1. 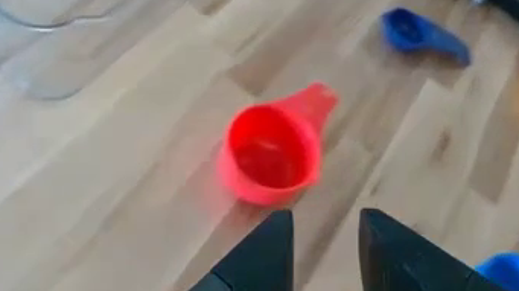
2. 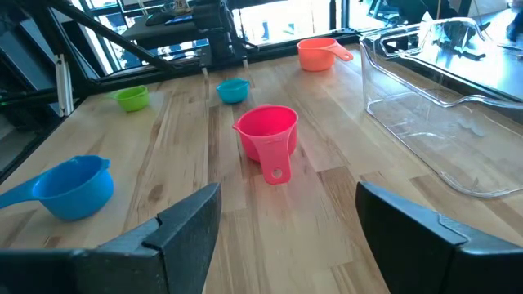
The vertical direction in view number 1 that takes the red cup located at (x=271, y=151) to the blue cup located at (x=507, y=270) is down.
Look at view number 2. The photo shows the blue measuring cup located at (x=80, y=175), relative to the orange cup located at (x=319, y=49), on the left.
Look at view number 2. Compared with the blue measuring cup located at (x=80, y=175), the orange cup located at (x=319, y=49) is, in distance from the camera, farther.
